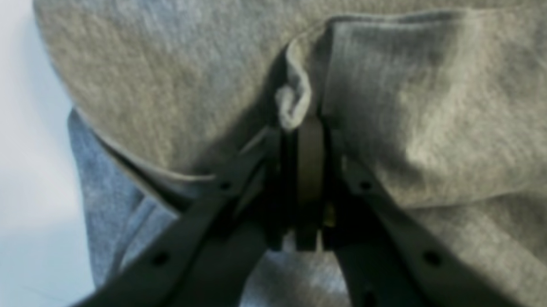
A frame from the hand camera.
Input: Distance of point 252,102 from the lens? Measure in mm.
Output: I'd estimate 116mm.
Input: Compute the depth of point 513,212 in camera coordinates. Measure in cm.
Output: Estimated at 11.3cm.
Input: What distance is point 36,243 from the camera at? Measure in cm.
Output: Approximately 13.6cm.
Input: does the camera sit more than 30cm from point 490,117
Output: No
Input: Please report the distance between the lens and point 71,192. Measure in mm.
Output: 134mm.
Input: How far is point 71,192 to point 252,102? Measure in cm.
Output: Estimated: 8.3cm.
